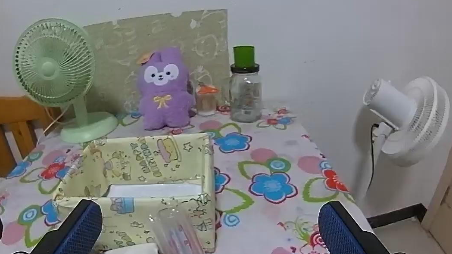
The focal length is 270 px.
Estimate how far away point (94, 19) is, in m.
0.676
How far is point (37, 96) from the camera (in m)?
0.539
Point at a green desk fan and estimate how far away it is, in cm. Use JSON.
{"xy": [54, 66], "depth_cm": 50.5}
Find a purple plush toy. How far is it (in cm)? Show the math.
Position in the image: (167, 103)
Endpoints: (139, 90), (187, 86)
Size in pixels = √((187 − 139)² + (90 − 86)²) = 48 px
True size ≈ 12.4 cm
Distance from the camera = focal length × true size ÷ size in pixels = 270 × 12.4 ÷ 48 = 69.8 cm
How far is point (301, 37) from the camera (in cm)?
71.7
